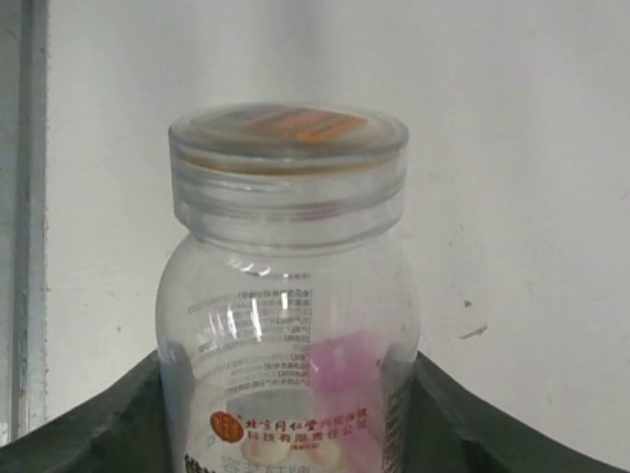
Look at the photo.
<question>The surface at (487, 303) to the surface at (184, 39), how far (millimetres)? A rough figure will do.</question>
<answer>about 246 millimetres</answer>
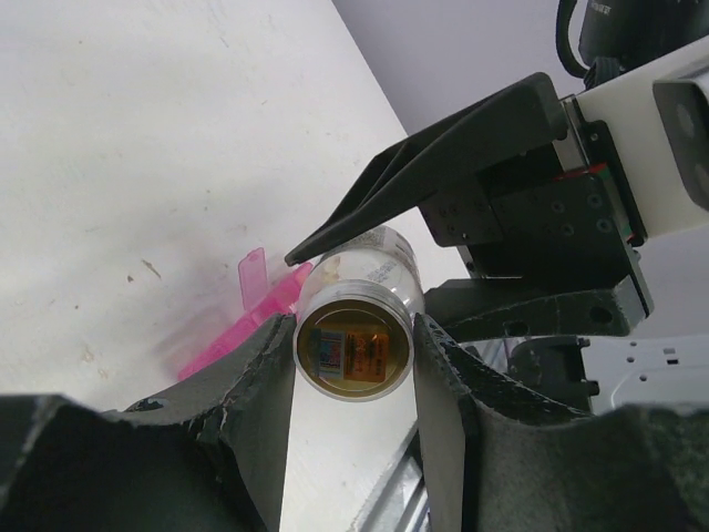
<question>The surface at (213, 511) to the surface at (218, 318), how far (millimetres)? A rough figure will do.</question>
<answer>about 245 millimetres</answer>
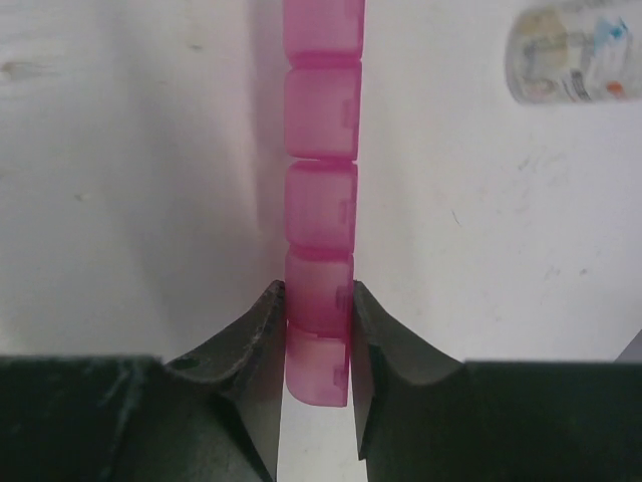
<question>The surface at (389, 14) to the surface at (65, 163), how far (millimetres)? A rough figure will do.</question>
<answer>about 135 millimetres</answer>
